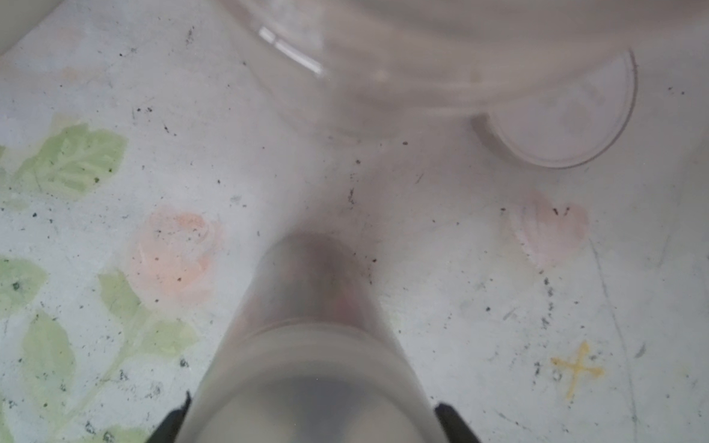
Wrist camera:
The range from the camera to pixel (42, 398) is 7.2 inches.
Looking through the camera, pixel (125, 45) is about 6.6 inches away.
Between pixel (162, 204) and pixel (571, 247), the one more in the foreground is pixel (162, 204).
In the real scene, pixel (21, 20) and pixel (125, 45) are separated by 1.6 inches, point to point.
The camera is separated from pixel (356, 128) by 7.3 inches.
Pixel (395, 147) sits 7.4 inches from the camera.
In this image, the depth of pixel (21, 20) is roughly 5.9 inches.
